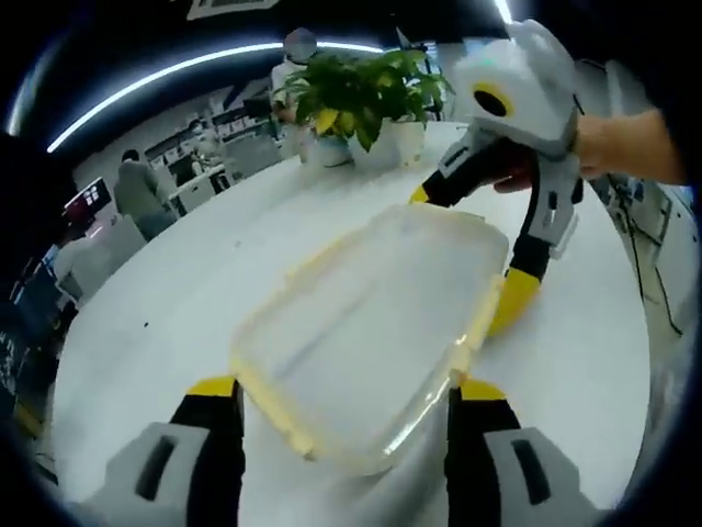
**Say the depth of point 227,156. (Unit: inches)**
Its depth is about 76.7 in.

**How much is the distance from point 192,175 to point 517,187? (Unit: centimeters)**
Somewhere around 524.9 cm.

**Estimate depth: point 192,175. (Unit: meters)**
Approximately 3.691 m.

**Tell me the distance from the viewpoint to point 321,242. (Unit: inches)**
It's about 12.1 in away.

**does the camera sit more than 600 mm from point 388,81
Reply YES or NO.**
NO

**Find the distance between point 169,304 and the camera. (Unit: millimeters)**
I'd say 278 mm.

